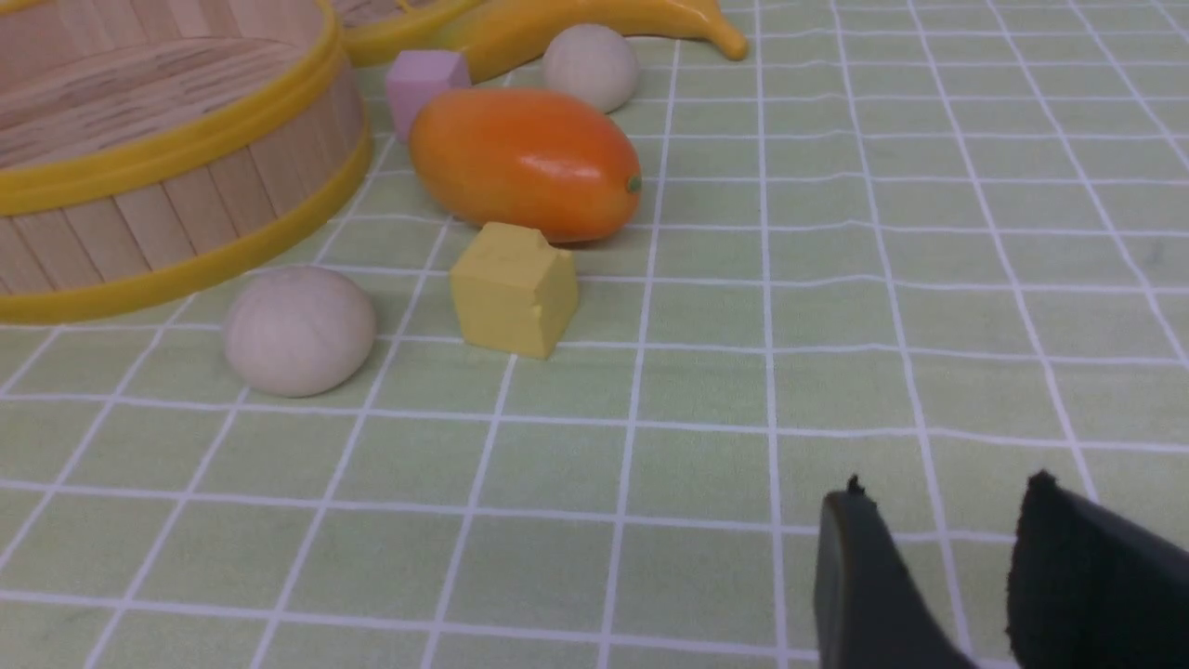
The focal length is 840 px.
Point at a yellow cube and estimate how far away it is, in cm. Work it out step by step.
Location: (514, 277)
Opposite edges: (450, 276), (577, 302)
Size in the image = sqrt((577 - 450)**2 + (302 - 276)**2) = 130 px
Real size ~ 5.1 cm
Depth = focal length * real size / size in the image = 840 * 5.1 / 130 = 33.0 cm
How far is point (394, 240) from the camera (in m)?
0.38
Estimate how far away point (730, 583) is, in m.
0.25
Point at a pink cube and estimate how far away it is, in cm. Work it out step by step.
Location: (427, 72)
Opposite edges: (390, 107), (454, 52)
Size in the image = sqrt((454 - 390)**2 + (107 - 52)**2) = 84 px
Real size ~ 4.3 cm
Depth = focal length * real size / size in the image = 840 * 4.3 / 84 = 43.0 cm
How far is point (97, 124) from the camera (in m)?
0.42
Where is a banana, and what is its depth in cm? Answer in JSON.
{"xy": [502, 35], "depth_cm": 48.6}
